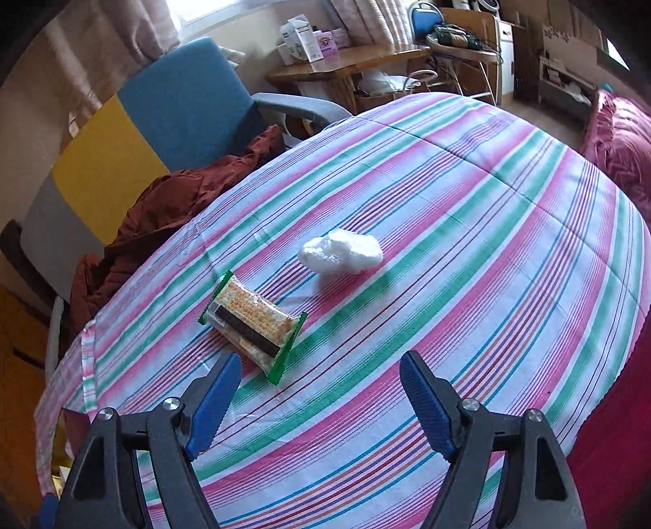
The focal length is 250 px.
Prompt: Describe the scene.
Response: A table or similar surface draped in a multicoloured cloth fills the middle of a room, with a small packaged item and a crumpled white wad on top. A padded chair with a dark reddish-brown cloth over it stands to the left, and a wooden table and a folding-style chair are in the background. Two dark gripper fingers with blue pads reach in from the bottom.

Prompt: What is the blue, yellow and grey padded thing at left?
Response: It is a chair with an armrest.

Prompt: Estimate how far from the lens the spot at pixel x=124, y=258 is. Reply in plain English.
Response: Estimated at 16.2 inches.

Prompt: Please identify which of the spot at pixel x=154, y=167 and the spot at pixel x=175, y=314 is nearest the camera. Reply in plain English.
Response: The spot at pixel x=175, y=314, by the look of it.

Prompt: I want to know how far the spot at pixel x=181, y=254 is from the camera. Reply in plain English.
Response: That's 12.7 inches.

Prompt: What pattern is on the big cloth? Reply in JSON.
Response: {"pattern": "stripes"}

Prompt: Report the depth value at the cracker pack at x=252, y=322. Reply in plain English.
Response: It's roughly 8.1 inches from the lens.

